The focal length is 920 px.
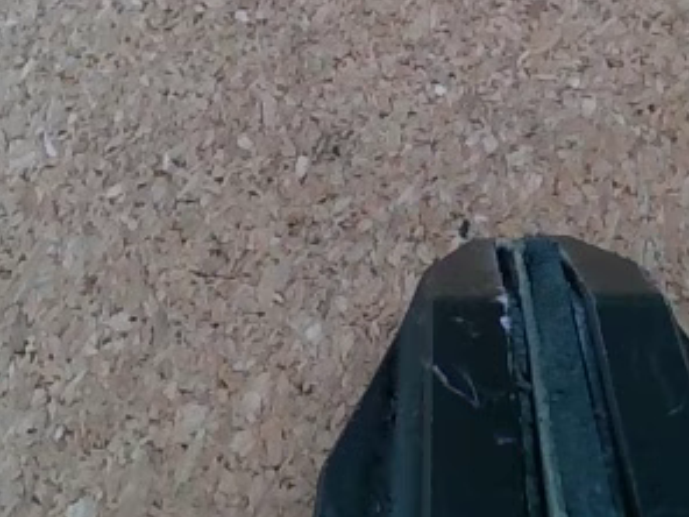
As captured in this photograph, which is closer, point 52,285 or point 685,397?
point 685,397

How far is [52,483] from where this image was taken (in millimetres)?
108

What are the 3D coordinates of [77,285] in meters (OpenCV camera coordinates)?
(-0.032, 0.003, 0.116)

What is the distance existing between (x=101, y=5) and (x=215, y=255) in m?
0.043

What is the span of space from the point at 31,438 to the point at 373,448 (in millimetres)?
54

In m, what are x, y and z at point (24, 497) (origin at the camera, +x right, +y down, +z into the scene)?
(-0.035, 0.027, 0.108)

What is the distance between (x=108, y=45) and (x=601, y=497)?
0.096 meters

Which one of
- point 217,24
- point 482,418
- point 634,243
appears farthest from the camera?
point 217,24

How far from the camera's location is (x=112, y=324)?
0.372 ft

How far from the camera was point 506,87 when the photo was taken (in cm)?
11.5

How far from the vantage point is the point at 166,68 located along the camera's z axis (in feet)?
0.411

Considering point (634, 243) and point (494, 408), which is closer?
point (494, 408)

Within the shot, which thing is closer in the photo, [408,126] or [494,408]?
[494,408]

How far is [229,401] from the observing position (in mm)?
107

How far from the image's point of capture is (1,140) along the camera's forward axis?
126 mm

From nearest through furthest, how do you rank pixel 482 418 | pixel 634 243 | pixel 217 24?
pixel 482 418
pixel 634 243
pixel 217 24

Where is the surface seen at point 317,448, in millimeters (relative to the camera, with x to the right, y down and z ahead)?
(-3, 21, 103)

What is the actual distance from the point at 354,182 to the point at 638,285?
42 mm

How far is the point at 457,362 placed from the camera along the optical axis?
0.233 ft

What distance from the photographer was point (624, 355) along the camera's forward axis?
0.070m

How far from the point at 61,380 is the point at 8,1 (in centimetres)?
5.8

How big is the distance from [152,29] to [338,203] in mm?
39

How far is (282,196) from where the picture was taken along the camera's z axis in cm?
11.5
